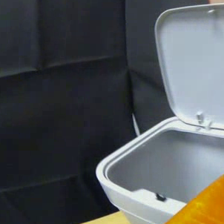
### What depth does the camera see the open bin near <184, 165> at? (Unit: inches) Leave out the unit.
15.7

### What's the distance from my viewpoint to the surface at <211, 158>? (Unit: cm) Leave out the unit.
35.9

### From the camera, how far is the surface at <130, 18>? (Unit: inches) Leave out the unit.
31.1

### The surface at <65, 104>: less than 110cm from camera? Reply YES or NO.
YES

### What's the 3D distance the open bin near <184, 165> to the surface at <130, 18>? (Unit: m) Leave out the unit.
0.620

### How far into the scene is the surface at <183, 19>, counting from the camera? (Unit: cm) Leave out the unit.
27.2

